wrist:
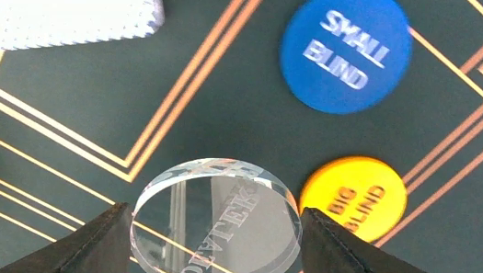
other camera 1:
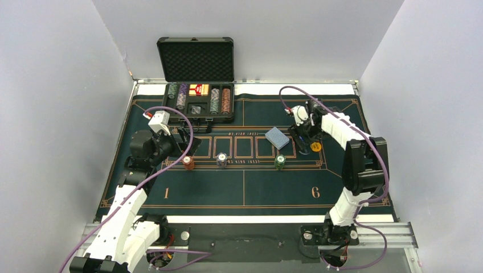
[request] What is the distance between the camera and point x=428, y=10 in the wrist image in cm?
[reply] ~15.5 cm.
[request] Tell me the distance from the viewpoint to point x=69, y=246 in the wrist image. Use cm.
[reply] ~9.7 cm.
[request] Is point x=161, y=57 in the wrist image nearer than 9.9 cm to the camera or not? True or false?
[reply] False.
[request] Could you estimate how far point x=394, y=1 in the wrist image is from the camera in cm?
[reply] ~14.9 cm.
